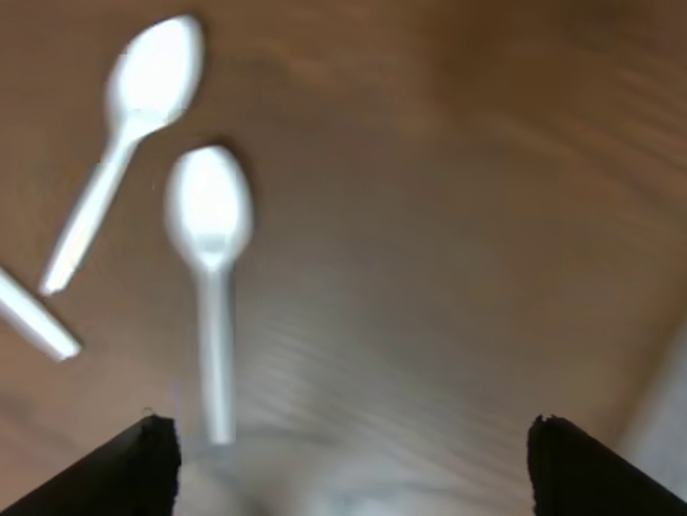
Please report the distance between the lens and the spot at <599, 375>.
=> 29.4 cm
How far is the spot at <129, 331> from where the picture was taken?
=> 31.9 cm
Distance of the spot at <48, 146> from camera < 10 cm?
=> no
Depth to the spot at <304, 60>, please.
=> 28.9 cm
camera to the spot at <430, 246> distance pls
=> 29.5 cm
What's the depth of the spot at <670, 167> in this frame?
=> 27.7 cm
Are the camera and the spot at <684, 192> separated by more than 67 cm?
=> no
